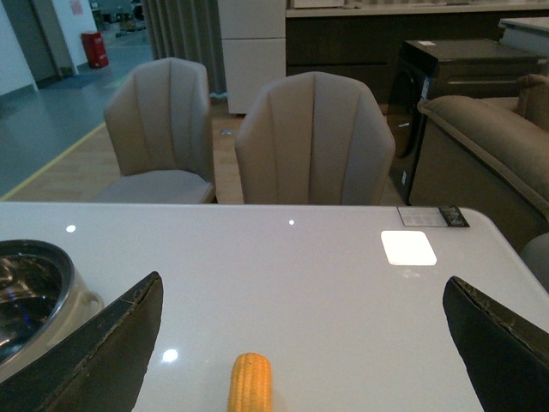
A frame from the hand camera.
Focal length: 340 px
- I want to know how far the label @ (433, 217) is from point (233, 310).
- Best guess: 48.3 centimeters.
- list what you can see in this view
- A white table, a shiny round bowl or pot, an orange-yellow ridged item like a corn cob, a small card, a white square, two padded chairs, a brown sofa, cabinets and a black appliance-like unit.
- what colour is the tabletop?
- The tabletop is white.
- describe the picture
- Two dark gripper fingers reach over a white table with a ridged orange-yellow item and a shiny round vessel on it, with padded chairs, a sofa and kitchen-style units behind.
